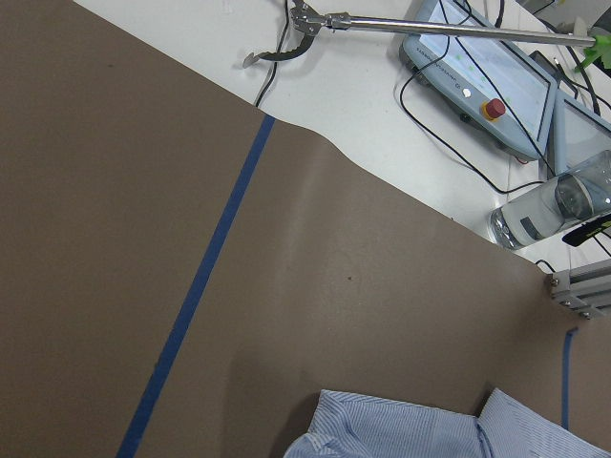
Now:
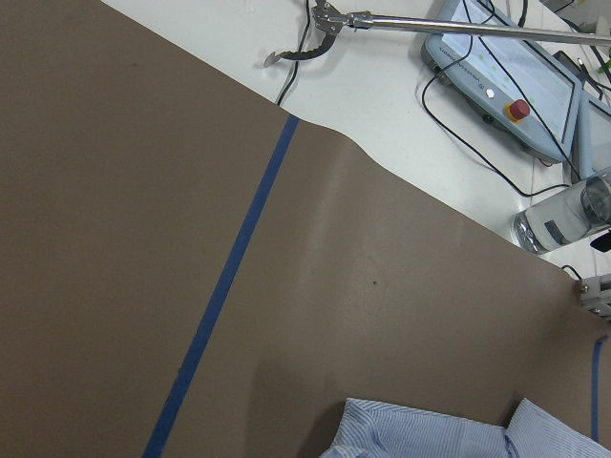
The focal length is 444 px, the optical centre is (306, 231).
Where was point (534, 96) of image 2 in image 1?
[510, 96]
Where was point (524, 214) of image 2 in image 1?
[500, 210]
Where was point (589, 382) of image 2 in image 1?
[560, 372]
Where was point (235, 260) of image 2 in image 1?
[211, 257]
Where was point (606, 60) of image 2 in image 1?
[582, 60]
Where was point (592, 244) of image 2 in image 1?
[564, 239]
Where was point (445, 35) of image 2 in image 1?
[422, 36]
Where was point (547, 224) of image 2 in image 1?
[523, 220]
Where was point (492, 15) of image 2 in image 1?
[469, 16]
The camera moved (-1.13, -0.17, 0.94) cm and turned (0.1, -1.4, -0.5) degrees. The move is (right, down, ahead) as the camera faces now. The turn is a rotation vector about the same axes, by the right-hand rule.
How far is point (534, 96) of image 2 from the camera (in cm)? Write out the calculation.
In image 1: (510, 96)
Lens distortion: small
Corrected for the turn = (510, 96) rotated by (-0.1, 1.4, 0.5) degrees = (524, 97)
Shift in x = 524 - 534 = -10 px
Pixels from centre = 524 - 306 = 218 px
Depth = (focal length * move right - pixels from centre * move ahead) / shift = (444 * (-1.13) - 218 * 0.94) / (-10) = (-501.72 - 204.92) / (-10) = -706.64 / (-10) = 70.7 cm
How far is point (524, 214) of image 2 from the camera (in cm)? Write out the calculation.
In image 1: (500, 210)
Lens distortion: small
Corrected for the turn = (500, 210) rotated by (-0.1, 1.4, 0.5) degrees = (513, 212)
Shift in x = 513 - 524 = -11 px
Pixels from centre = 513 - 306 = 207 px
Depth = (focal length * move right - pixels from centre * move ahead) / shift = (444 * (-1.13) - 207 * 0.94) / (-11) = (-501.72 - 194.58) / (-11) = -696.3 / (-11) = 63.3 cm
